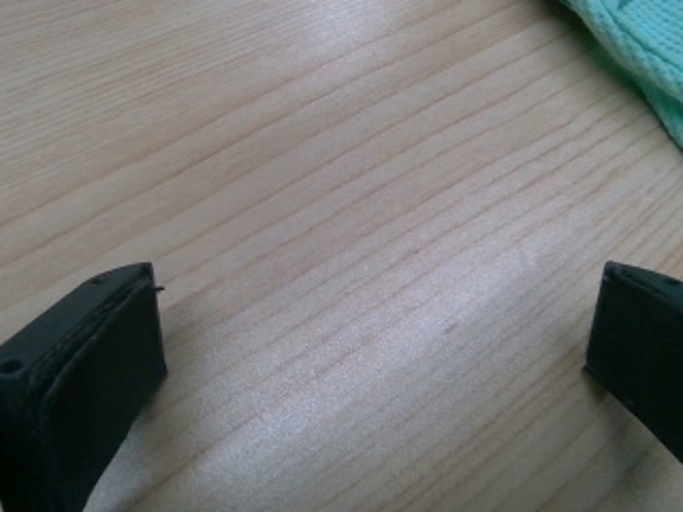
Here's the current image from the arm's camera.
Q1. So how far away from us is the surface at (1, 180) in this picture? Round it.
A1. 12 cm

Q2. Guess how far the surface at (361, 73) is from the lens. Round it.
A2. 14 cm

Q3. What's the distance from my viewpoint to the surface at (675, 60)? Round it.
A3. 13 cm

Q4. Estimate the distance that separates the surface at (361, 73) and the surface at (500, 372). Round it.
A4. 9 cm

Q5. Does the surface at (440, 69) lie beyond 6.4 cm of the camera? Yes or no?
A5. Yes

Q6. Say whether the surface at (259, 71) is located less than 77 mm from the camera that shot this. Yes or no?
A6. No

